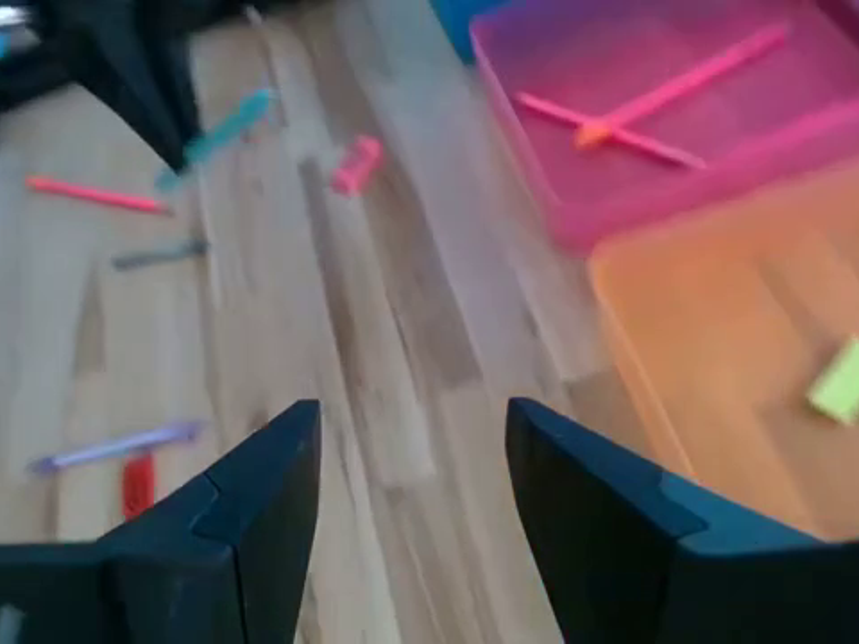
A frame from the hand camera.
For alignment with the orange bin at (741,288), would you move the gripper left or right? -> right
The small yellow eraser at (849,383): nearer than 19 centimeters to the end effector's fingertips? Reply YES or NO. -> NO
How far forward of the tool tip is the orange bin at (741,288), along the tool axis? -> 238 millimeters
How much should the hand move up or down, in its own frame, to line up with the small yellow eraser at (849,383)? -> down by 82 millimeters
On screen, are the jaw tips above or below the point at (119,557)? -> above
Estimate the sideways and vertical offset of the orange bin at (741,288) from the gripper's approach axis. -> right by 217 millimeters, down by 47 millimeters
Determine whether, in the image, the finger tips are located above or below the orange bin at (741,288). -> below
